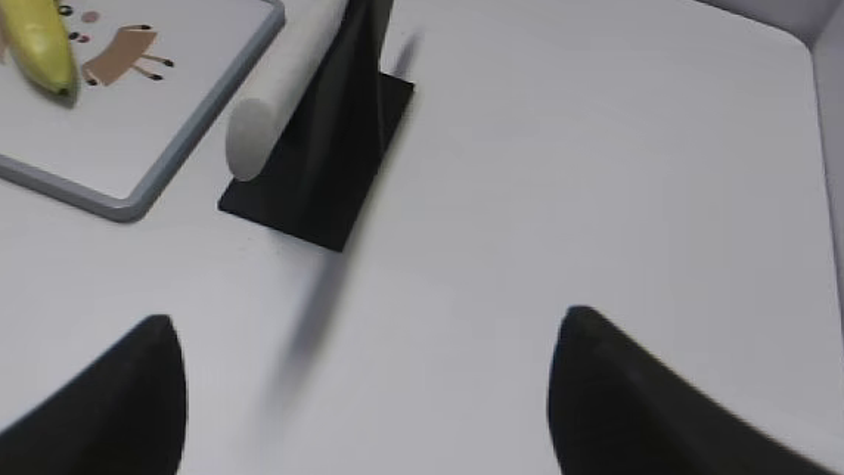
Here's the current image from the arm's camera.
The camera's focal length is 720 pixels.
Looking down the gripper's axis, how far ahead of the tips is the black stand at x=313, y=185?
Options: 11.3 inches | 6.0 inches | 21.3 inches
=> 11.3 inches
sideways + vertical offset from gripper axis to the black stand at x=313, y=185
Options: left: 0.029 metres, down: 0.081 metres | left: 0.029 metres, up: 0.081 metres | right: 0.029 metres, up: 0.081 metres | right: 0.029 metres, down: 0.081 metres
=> left: 0.029 metres, down: 0.081 metres
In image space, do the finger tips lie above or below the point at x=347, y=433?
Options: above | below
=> above
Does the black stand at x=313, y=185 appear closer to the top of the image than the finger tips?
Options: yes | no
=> yes
